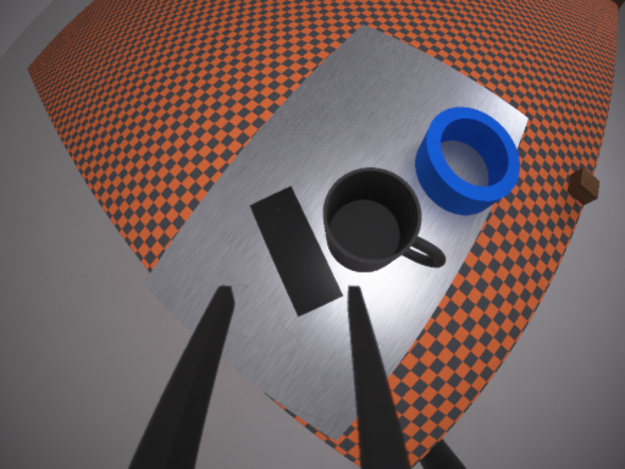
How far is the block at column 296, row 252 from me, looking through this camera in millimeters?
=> About 268 mm
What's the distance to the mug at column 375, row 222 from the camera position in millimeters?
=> About 296 mm
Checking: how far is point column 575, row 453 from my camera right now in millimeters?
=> About 709 mm
